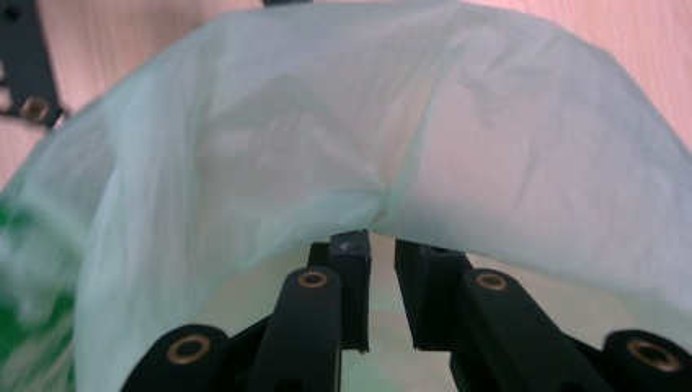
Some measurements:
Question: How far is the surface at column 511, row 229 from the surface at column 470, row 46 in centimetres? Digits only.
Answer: 12.1

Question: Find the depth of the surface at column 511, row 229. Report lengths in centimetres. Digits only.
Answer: 23.0

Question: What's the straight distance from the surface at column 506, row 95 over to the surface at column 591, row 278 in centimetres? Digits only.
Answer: 13.4

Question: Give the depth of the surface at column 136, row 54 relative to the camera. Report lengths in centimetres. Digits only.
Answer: 21.5

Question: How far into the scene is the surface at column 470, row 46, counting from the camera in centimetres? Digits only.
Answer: 22.8

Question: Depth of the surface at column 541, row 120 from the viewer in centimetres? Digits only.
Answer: 23.9

